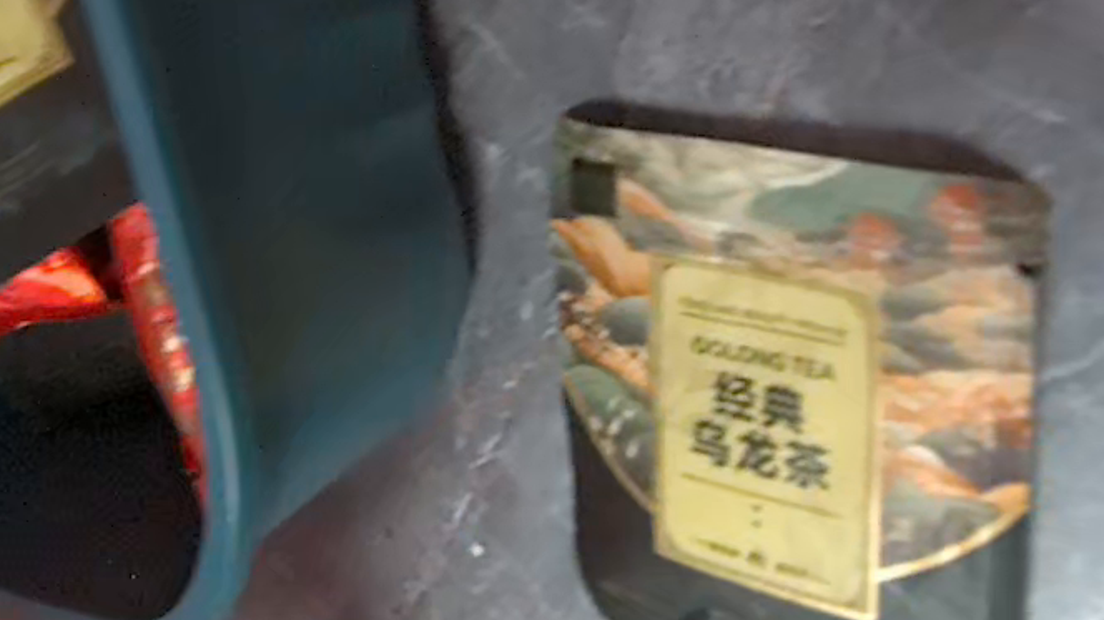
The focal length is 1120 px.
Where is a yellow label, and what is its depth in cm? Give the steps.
Pixel: (763, 348)
Edges: (762, 591), (764, 275)
Apparent size = √((764 - 762)² + (591 - 275)²) = 316 px
Actual size ≈ 4.8 cm
Distance = focal length × actual size / apparent size = 1120 × 4.8 / 316 = 17.0 cm
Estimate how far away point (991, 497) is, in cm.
15.5
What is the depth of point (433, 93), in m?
0.201
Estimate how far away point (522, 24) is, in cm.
18.6
